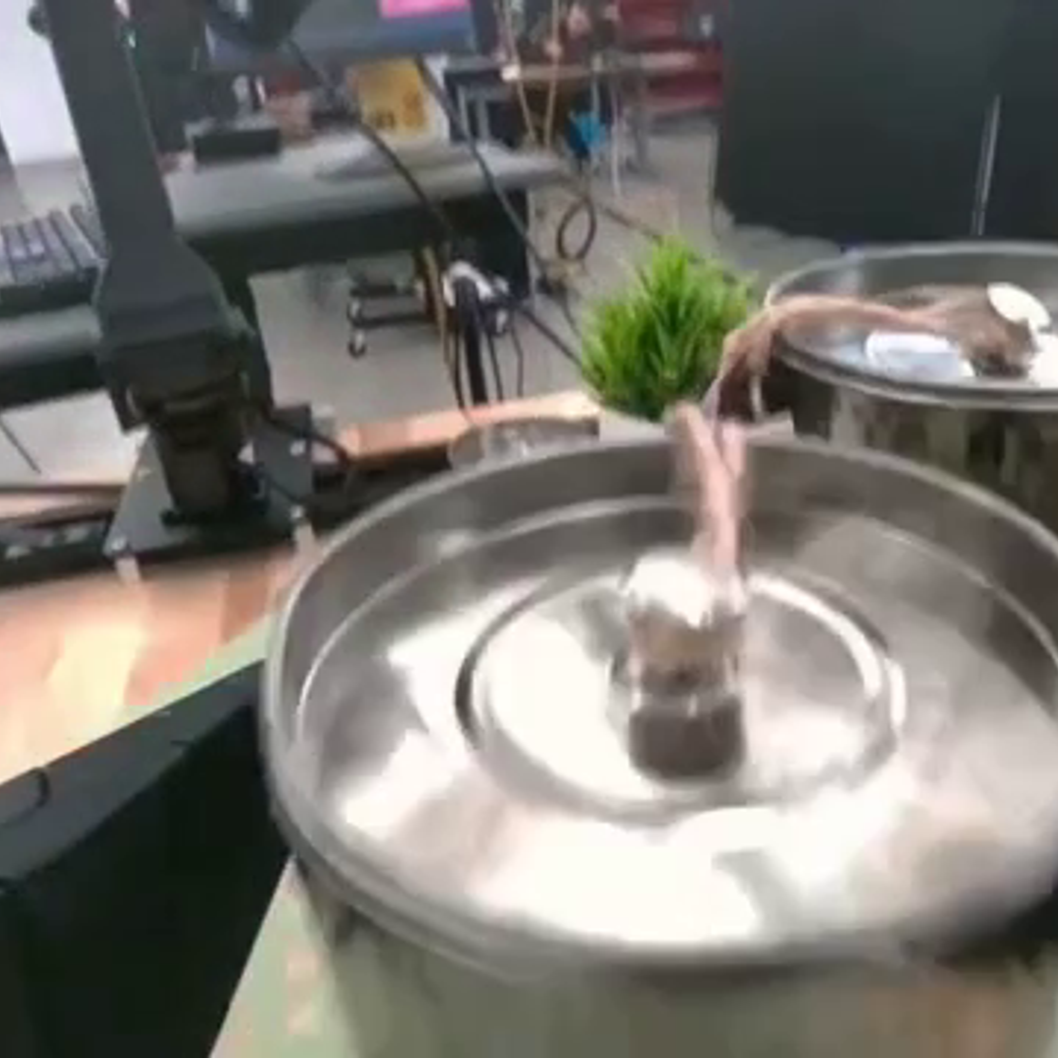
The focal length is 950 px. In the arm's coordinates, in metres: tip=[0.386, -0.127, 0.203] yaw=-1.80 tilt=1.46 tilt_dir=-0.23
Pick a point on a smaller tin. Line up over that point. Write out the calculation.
Smaller tin: at (668, 706)
Where the gripper would land: (672, 694)
Error right in the picture: about -0.002 m
Error up in the picture: about -0.022 m
Picture right, in the arm's axes = (cos(yaw), sin(yaw)) = (cos(-1.80), sin(-1.80)) = (-0.227, -0.974)
Picture up, in the arm's axes = (-sin(yaw), cos(yaw)) = (0.974, -0.227)
Move = error right * picture right + error up * picture up = -0.002 * (-0.227, -0.974) + (-0.022) * (0.974, -0.227) = (-0.021, 0.007) m
Target = tip + move = (0.386, -0.127) + (-0.021, 0.007) = (0.365, -0.120) m
Length of the move = sqrt((-0.021)^2 + 0.007^2) = 0.022 m
Lined up before the move (within 0.02 m)? 0.022 >= 0.02, so no
